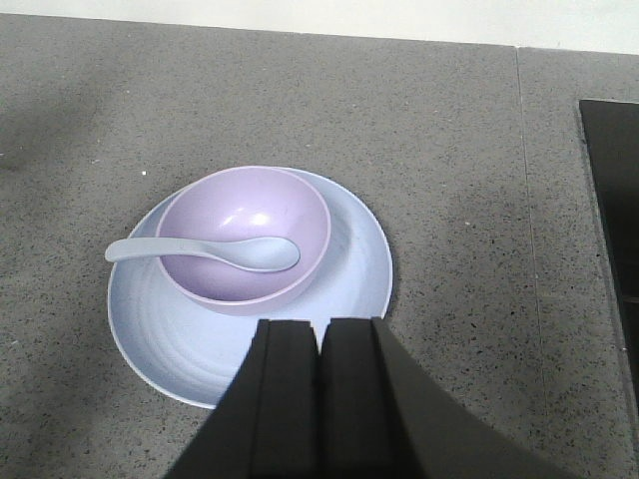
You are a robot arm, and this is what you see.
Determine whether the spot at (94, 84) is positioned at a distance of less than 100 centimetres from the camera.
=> yes
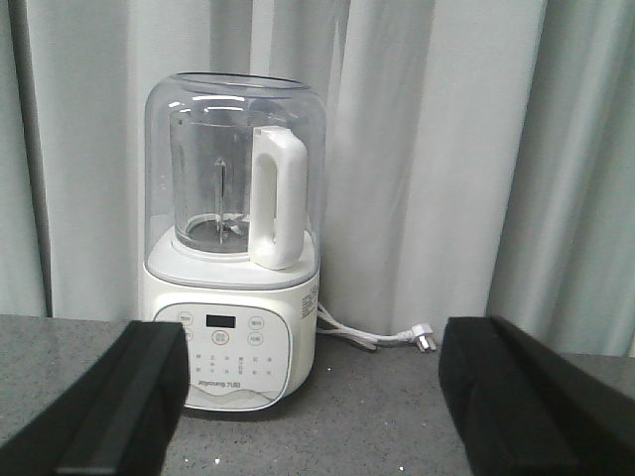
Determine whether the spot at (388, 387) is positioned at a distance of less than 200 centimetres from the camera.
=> yes
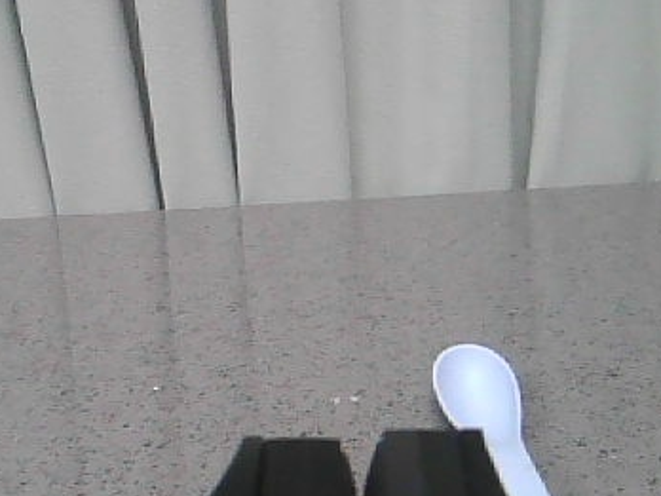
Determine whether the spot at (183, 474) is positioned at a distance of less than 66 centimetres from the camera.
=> yes
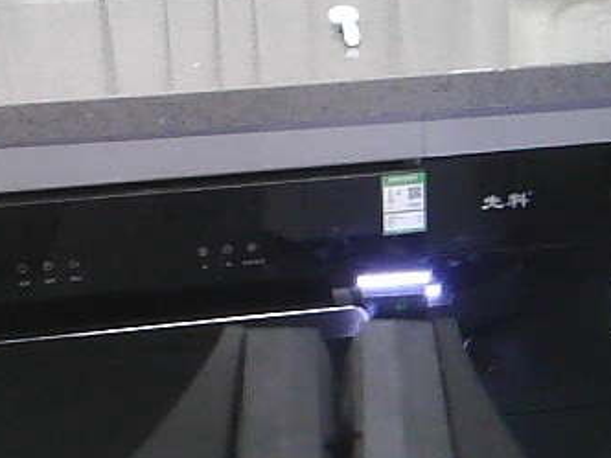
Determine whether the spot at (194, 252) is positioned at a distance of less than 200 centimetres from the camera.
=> yes
